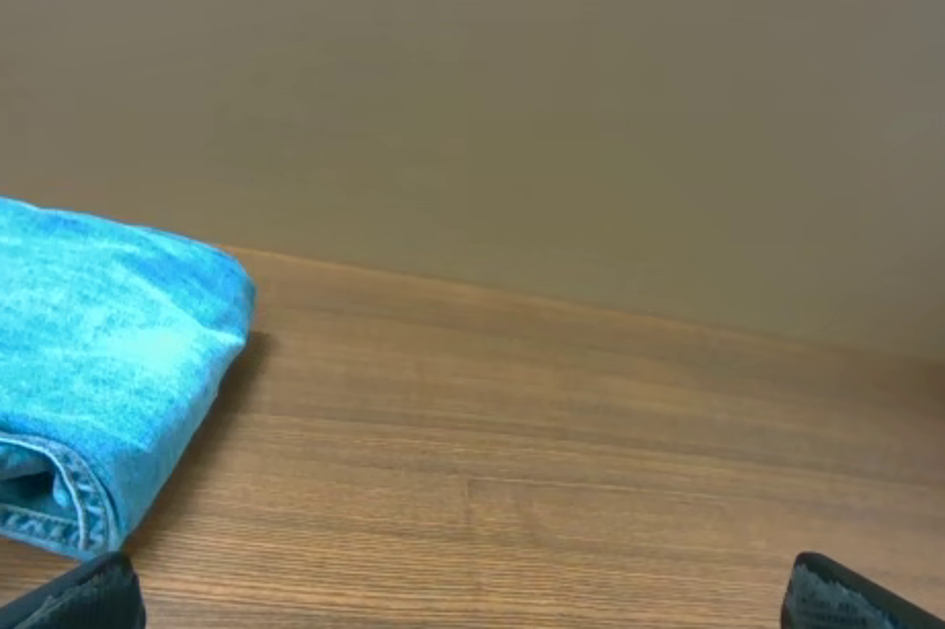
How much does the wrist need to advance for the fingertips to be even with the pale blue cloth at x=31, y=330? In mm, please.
233

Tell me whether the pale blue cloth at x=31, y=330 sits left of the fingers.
Yes.

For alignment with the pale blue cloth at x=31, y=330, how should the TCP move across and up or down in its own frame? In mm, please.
221 to the left and 65 down

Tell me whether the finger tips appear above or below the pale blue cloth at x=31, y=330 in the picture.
Below.

